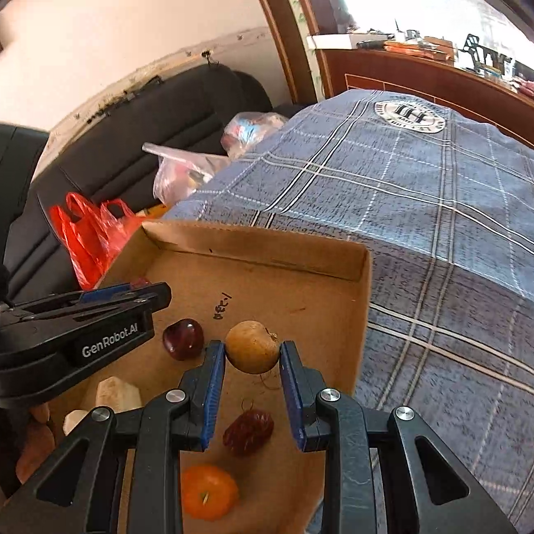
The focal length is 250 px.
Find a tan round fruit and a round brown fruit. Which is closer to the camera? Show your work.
Tan round fruit: pixel (251, 347), depth ≈ 10.7 cm
Round brown fruit: pixel (182, 338), depth ≈ 15.9 cm
Compare the depths: 10.7 < 15.9
Answer: tan round fruit
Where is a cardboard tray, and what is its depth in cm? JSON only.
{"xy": [304, 286], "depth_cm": 18.0}
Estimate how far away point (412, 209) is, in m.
0.193
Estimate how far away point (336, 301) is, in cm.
16.8
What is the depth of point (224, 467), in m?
0.124
